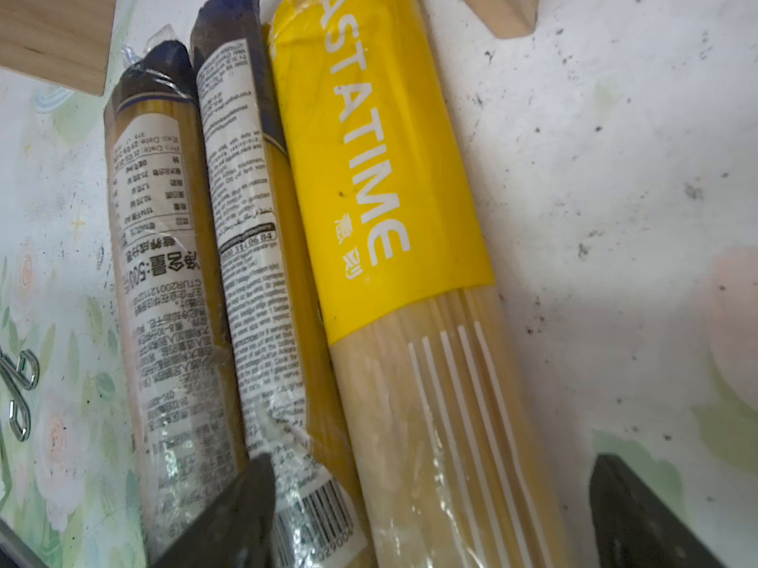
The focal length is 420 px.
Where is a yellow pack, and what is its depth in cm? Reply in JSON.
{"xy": [380, 177], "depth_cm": 14.6}
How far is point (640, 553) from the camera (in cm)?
7.1
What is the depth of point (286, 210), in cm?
17.1
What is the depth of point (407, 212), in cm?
13.9
